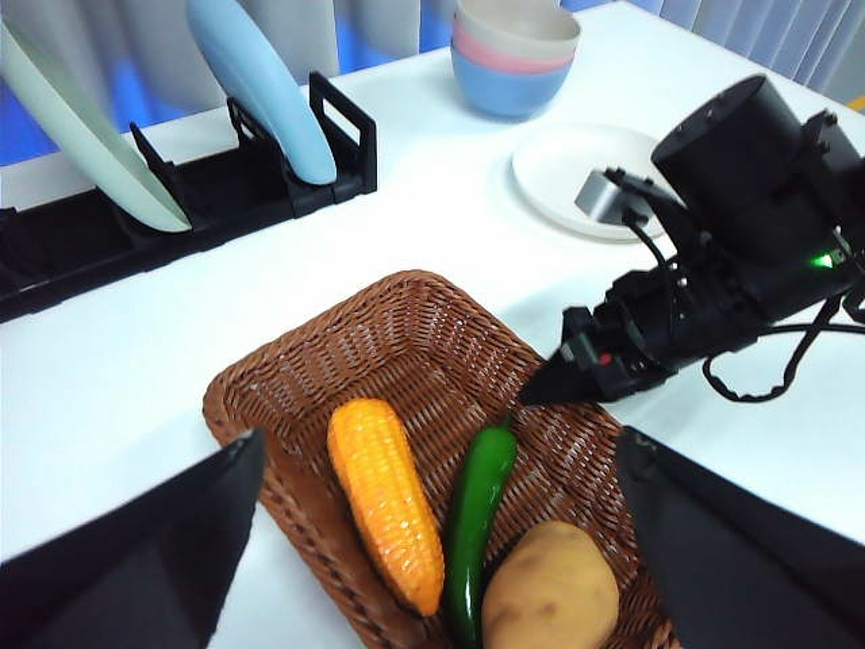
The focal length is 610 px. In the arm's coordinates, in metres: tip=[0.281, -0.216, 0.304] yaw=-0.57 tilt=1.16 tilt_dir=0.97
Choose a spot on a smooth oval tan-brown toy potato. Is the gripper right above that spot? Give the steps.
Smooth oval tan-brown toy potato: pixel (553, 594)
Spot straight below the gripper: below the image
Offset right in the image ≈ 0.068 m
Offset up in the image ≈ 0.048 m
Image right, in the arm's axes = (cos(yaw), sin(yaw)) = (cos(-0.57), sin(-0.57)) = (0.842, -0.540)
Image up, in the arm's axes = (-sin(yaw), cos(yaw)) = (0.540, 0.842)
Move = offset right * image right + offset up * image up = 0.068 * (0.842, -0.540) + 0.048 * (0.540, 0.842) = (0.083, 0.004) m
Target = tip + move = (0.281, -0.216) + (0.083, 0.004) = (0.364, -0.212) m
Length of the move = sqrt(0.083^2 + 0.004^2) = 0.083 m
Lined up (within 0.02 m)? 0.083 >= 0.02, so no
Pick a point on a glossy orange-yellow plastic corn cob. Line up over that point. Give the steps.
Glossy orange-yellow plastic corn cob: pixel (388, 502)
Spot straight below the gripper: below the image
Offset right in the image ≈ -0.016 m
Offset up in the image ≈ 0.103 m
Image right, in the arm's axes = (cos(yaw), sin(yaw)) = (cos(-0.57), sin(-0.57)) = (0.842, -0.540)
Image up, in the arm's axes = (-sin(yaw), cos(yaw)) = (0.540, 0.842)
Move = offset right * image right + offset up * image up = -0.016 * (0.842, -0.540) + 0.103 * (0.540, 0.842) = (0.042, 0.095) m
Target = tip + move = (0.281, -0.216) + (0.042, 0.095) = (0.323, -0.121) m
Length of the move = sqrt(0.042^2 + 0.095^2) = 0.104 m
Lined up before moving (within 0.02 m)? 0.104 >= 0.02, so no
